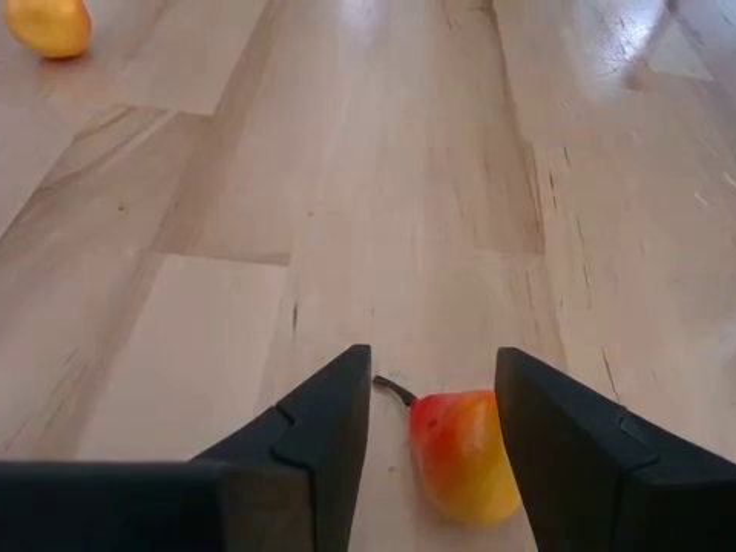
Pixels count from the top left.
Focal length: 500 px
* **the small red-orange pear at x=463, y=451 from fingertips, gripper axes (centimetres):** right by 0; down by 2; back by 0
